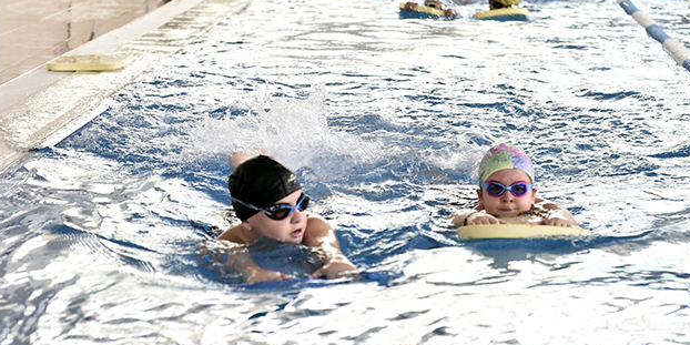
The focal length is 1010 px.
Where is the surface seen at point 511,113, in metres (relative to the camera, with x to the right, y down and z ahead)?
(0.85, -0.30, 5.17)

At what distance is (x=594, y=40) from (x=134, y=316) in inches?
220

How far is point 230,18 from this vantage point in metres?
8.19

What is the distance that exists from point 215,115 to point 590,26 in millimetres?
4237

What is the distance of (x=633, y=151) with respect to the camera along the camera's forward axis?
446cm

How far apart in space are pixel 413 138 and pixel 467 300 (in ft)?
6.28

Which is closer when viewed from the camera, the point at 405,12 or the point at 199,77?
the point at 199,77

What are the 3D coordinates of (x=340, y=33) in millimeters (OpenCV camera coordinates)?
(-38, -1052, 7689)

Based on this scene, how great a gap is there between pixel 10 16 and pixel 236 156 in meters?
4.88

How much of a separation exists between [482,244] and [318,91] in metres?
2.45

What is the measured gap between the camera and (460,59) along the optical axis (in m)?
6.68

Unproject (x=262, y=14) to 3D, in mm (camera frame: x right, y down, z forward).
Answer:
(-692, -1320, 8510)

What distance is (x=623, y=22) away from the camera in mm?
8486

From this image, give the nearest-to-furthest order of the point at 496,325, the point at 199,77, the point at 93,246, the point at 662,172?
the point at 496,325, the point at 93,246, the point at 662,172, the point at 199,77

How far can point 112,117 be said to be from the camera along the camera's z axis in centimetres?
489

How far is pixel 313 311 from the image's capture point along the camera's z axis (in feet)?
8.92

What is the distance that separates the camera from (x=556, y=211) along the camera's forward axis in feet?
11.3

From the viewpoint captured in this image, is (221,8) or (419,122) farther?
(221,8)

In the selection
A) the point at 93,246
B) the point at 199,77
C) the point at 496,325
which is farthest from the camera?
the point at 199,77

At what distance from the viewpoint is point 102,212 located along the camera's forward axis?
138 inches

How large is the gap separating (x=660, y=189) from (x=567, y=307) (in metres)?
1.33

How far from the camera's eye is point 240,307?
8.95ft

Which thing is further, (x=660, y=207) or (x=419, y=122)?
(x=419, y=122)
